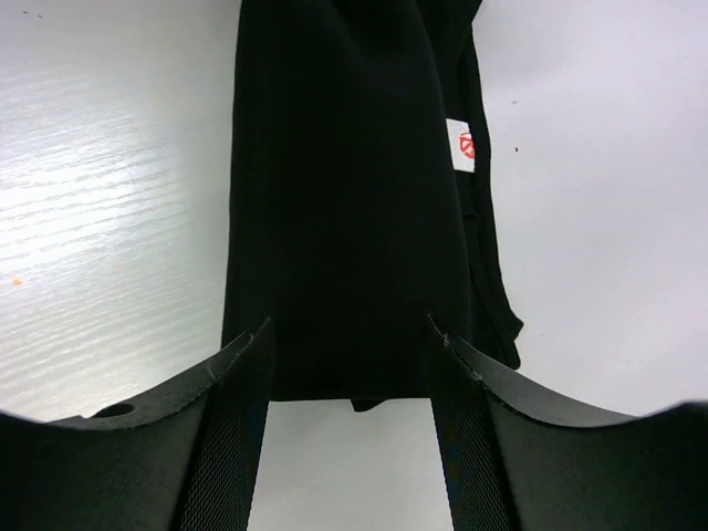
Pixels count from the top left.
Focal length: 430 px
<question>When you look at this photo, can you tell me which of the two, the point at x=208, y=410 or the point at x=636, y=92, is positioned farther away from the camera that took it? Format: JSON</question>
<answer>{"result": "point at x=636, y=92"}</answer>
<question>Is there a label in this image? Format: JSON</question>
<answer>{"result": true}</answer>
